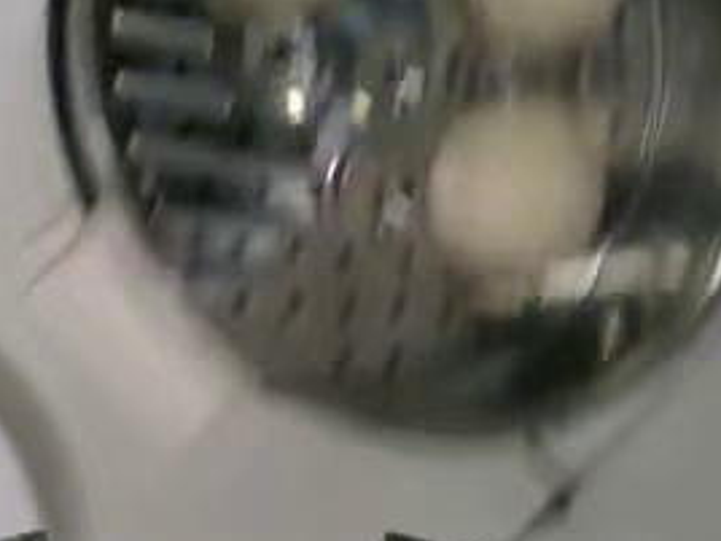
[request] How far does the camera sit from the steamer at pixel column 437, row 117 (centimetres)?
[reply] 40.1 cm
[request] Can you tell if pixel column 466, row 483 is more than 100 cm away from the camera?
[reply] No
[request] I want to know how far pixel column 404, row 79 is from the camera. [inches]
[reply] 15.5 in
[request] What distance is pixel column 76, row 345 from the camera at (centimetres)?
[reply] 47.4 cm
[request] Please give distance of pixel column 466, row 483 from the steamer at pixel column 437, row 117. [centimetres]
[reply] 28.2 cm
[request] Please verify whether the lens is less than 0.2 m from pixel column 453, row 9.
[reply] No
